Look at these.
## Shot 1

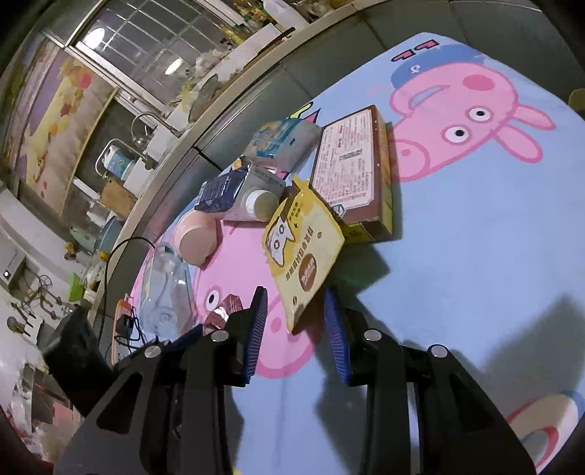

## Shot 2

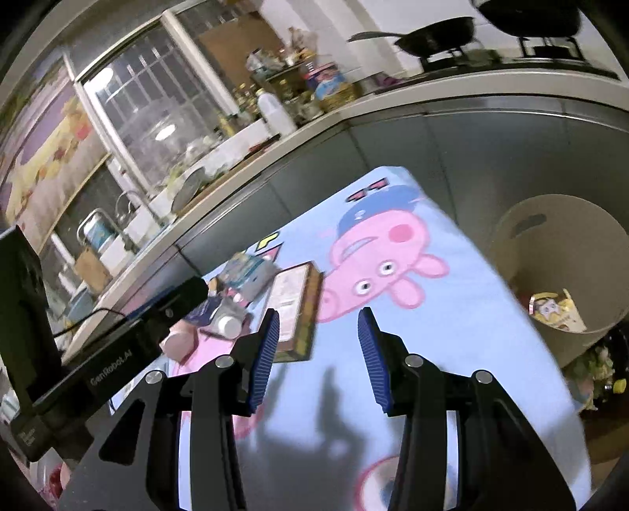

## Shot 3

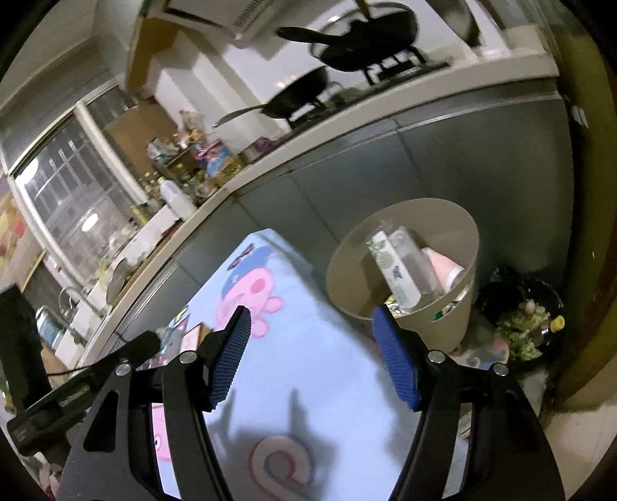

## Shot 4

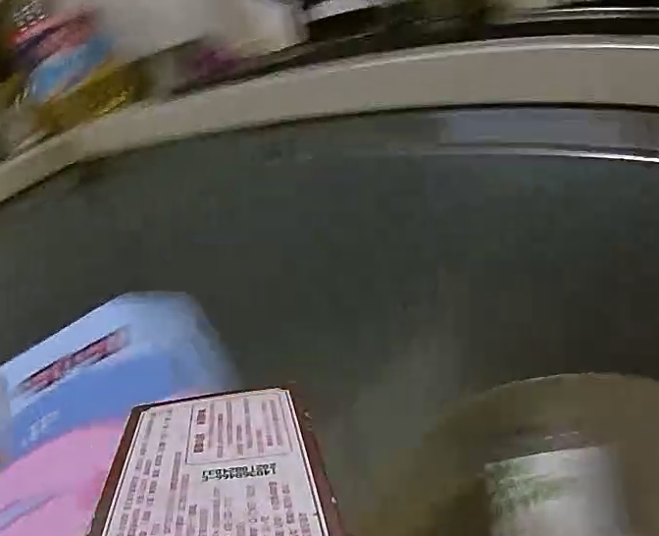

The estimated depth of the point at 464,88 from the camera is 18in.
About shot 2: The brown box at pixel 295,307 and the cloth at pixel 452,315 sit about 6in from each other.
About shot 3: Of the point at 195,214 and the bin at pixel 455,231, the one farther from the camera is the point at 195,214.
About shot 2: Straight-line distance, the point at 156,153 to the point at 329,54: 45in.
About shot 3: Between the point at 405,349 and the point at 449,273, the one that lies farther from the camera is the point at 449,273.
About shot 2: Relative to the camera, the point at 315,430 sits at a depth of 6in.
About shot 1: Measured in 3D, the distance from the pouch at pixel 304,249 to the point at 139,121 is 54in.
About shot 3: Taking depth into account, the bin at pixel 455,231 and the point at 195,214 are 35in apart.
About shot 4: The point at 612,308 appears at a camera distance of 18in.
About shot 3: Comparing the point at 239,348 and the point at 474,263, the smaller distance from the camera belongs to the point at 239,348.
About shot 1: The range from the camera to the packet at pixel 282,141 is 9in.
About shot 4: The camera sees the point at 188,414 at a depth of 7in.
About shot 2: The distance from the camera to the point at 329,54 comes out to 35in.
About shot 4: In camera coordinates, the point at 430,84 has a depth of 19in.
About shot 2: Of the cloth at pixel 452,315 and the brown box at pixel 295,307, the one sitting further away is the brown box.
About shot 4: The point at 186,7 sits 47in from the camera.
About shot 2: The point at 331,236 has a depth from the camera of 14in.
